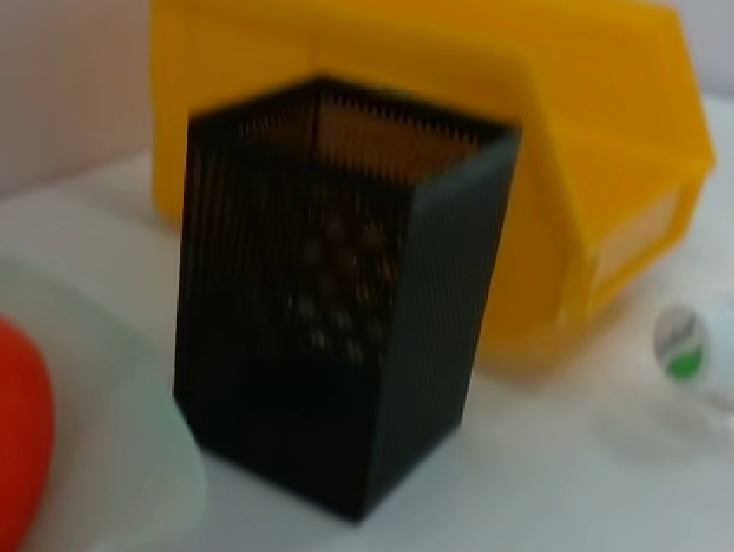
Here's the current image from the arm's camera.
For this image, determine the depth of the fruit plate located at (117, 476). Answer in millimeters. Roughly is fine. Write numbers in words.
Two hundred fifty-four millimetres
Tell me the distance from the viewpoint to the trash can located at (438, 61). Answer in millimeters. Roughly is fine. Write numbers in words.
Three hundred sixty-nine millimetres
What is the distance between the camera and the pen holder located at (342, 287), in millimeters? Roughly is fine. Write numbers in words.
Two hundred eighty-three millimetres
quick q: the spot at pixel (542, 551) farther from cam than the spot at pixel (726, 202)?
No
i need the depth for the spot at pixel (118, 172)
Answer in millimeters. Roughly is fine. Write numbers in words.
Five hundred thirty-six millimetres
What distance separates the trash can located at (438, 61) from the fruit plate located at (117, 476), in millimeters? Roughly is fine. Write numbers in words.
One hundred eighty-nine millimetres
i need the depth for the spot at pixel (92, 264)
Answer in millimeters. Roughly is fine. Write numbers in words.
Four hundred forty millimetres
